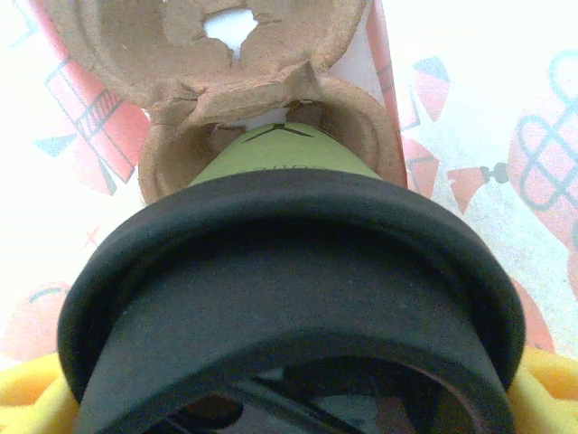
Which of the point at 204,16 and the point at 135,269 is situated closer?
the point at 135,269

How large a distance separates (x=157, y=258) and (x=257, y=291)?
22 millimetres

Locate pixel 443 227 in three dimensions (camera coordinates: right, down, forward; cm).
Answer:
(2.5, 0.1, 5.5)

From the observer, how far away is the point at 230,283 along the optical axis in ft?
0.163

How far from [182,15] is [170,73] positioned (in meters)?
0.024

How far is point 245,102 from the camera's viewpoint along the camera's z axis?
0.138 m

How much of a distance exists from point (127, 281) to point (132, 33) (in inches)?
4.52

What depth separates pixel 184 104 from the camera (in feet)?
0.456

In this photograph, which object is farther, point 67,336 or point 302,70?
point 302,70

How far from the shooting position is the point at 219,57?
14.9cm

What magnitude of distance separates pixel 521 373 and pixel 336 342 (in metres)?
0.048

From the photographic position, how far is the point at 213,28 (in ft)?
0.488

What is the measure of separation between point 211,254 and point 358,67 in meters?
0.144

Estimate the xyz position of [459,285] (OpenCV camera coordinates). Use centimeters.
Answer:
(3.3, 1.3, 6.6)

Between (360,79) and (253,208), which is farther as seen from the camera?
(360,79)

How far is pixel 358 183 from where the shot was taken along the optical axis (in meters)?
0.055

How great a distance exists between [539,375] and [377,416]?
0.034m

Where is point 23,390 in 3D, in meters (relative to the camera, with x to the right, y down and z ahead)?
(-0.050, 0.033, 0.067)

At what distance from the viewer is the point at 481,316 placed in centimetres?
6.9

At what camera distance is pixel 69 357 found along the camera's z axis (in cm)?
6.3

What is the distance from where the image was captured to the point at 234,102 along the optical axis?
138mm
